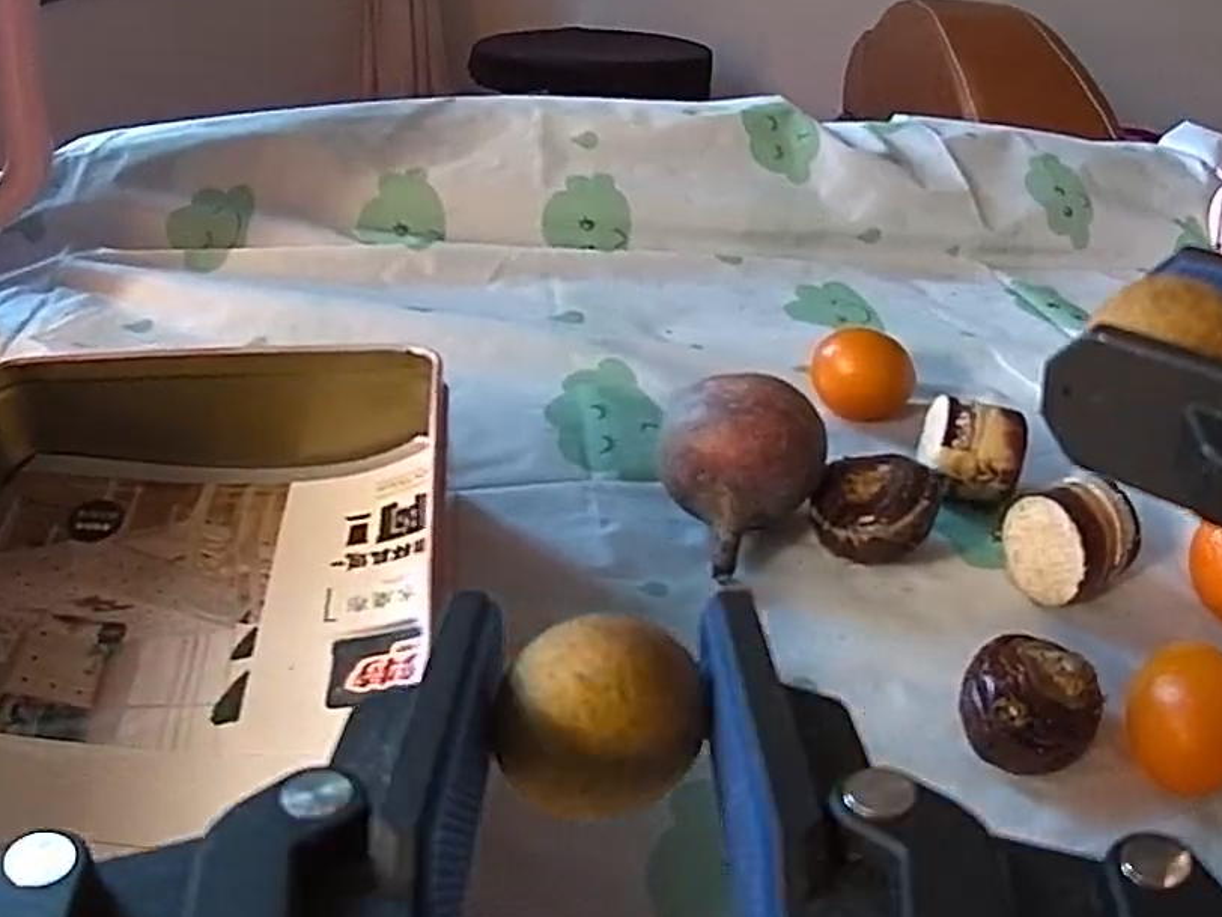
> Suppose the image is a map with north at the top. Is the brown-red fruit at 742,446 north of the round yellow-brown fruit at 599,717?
Yes.
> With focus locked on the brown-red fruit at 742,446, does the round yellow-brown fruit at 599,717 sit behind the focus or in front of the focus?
In front of the focus.
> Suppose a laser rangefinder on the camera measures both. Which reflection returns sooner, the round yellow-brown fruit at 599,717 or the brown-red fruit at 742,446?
The round yellow-brown fruit.
